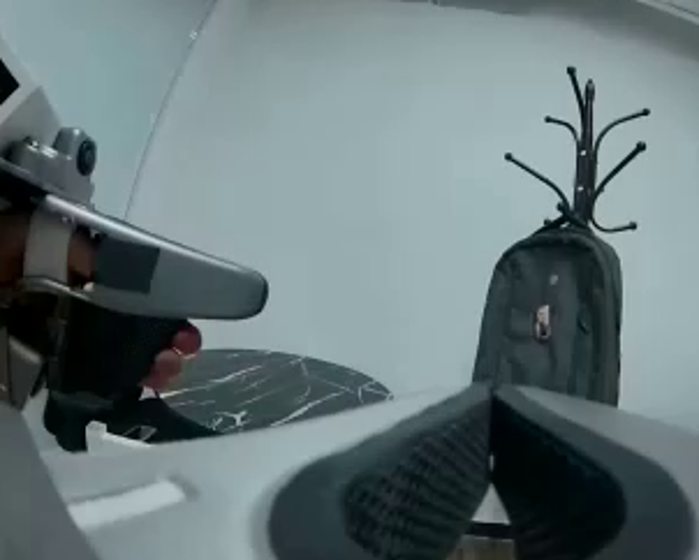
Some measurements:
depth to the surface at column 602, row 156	1256mm.
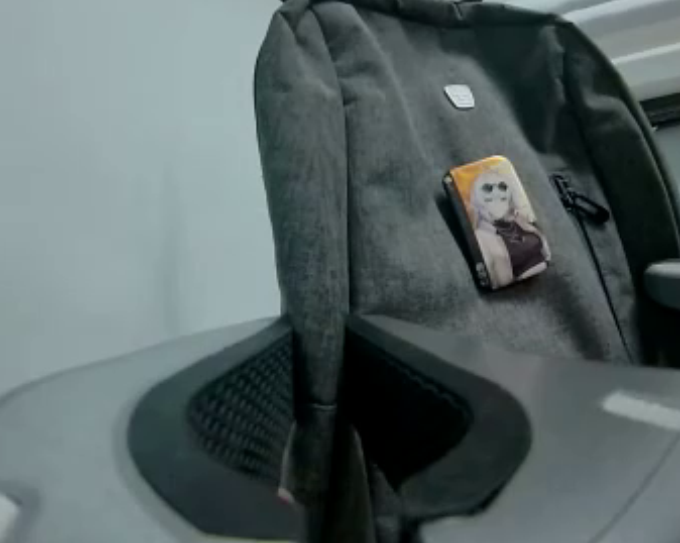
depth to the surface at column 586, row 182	167mm.
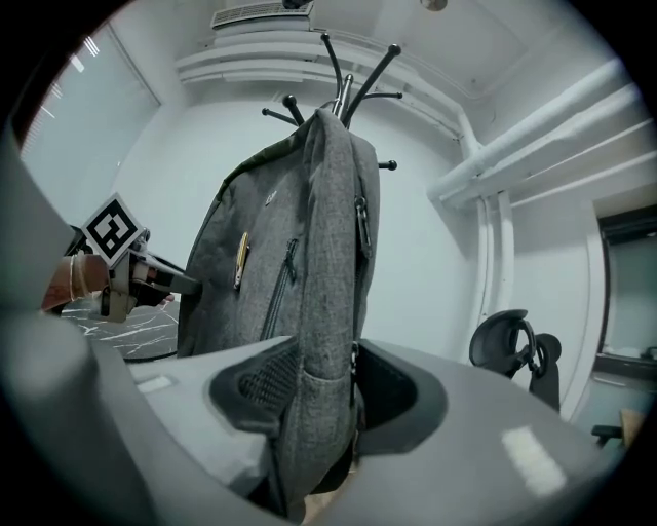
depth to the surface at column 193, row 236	891mm.
